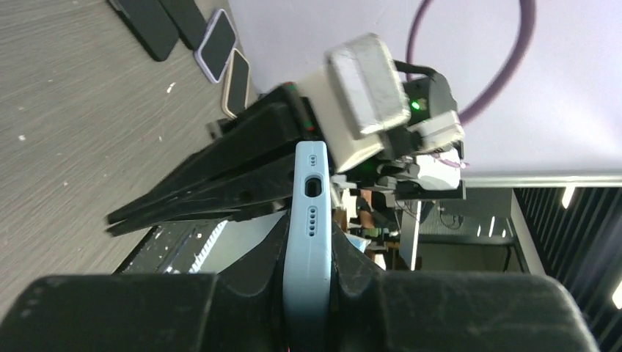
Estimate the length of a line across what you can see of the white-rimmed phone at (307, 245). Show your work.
Real span ≈ 1.2 cm
Opposite edges: (287, 245), (331, 247)
Span in pixels = √((331 − 287)² + (247 − 245)²) = 44 px
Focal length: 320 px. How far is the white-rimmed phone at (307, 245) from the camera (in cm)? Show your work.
Depth = focal length × real span ÷ span in pixels = 320 × 1.2 ÷ 44 = 8.7 cm
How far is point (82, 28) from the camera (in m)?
0.375
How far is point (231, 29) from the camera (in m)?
0.675
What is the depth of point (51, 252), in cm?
33.8
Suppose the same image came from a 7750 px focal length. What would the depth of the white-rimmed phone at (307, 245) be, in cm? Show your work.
Depth = focal length × real span ÷ span in pixels = 7750 × 1.2 ÷ 44 = 211.4 cm
